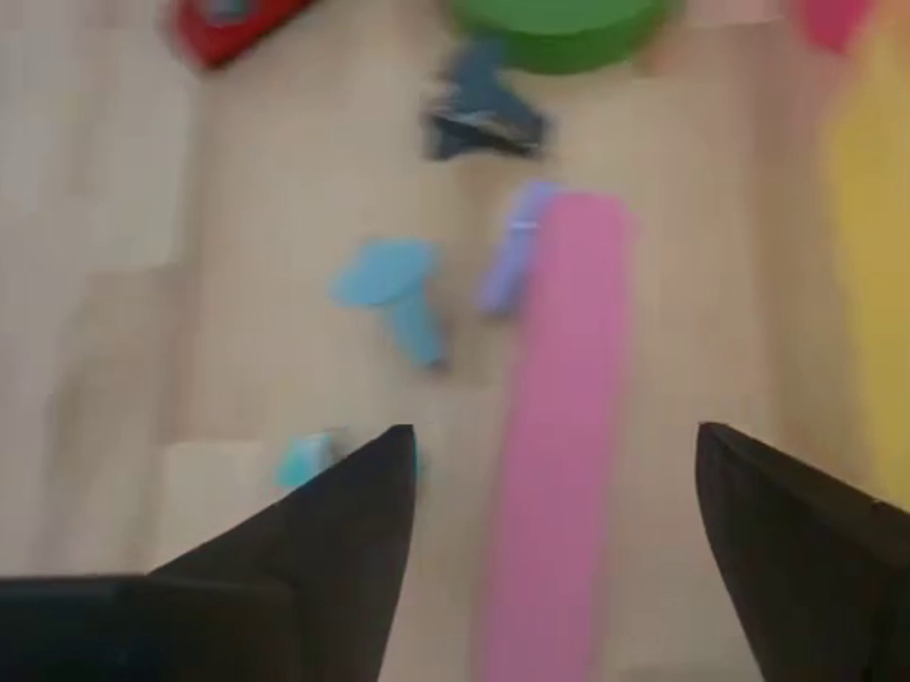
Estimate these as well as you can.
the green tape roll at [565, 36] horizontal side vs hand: right
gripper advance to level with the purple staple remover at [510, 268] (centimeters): 13
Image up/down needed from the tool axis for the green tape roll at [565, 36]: up
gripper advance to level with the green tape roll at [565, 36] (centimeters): 19
